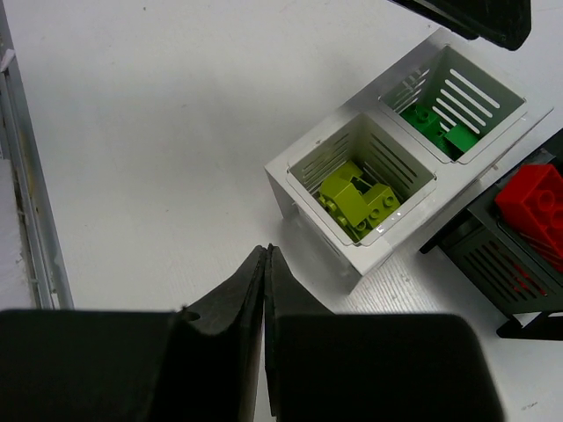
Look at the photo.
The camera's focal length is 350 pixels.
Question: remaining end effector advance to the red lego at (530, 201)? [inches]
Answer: 2.2 in

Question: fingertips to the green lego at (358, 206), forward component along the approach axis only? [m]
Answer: 0.094 m

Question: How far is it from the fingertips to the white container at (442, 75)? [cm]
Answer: 24.8 cm

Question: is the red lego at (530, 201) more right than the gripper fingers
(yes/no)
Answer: yes

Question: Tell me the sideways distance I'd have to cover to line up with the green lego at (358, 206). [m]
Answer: right by 0.065 m

